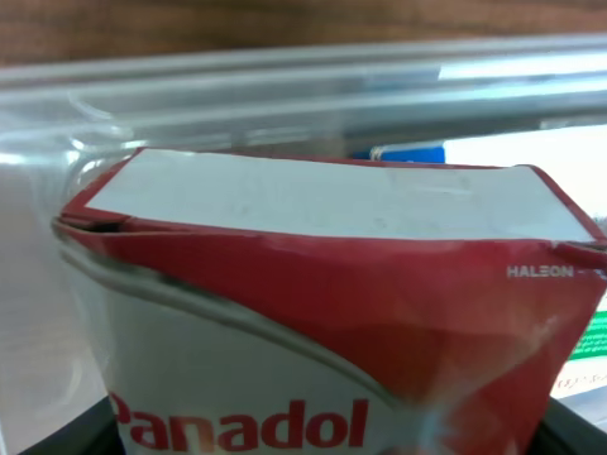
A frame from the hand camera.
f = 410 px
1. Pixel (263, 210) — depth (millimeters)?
57mm
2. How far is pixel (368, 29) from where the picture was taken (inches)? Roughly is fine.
7in
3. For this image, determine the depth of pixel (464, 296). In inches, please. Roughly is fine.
2in
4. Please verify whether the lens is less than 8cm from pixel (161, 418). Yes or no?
yes
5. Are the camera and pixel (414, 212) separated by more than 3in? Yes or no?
no
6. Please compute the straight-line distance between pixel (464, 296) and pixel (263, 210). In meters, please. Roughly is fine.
0.03m
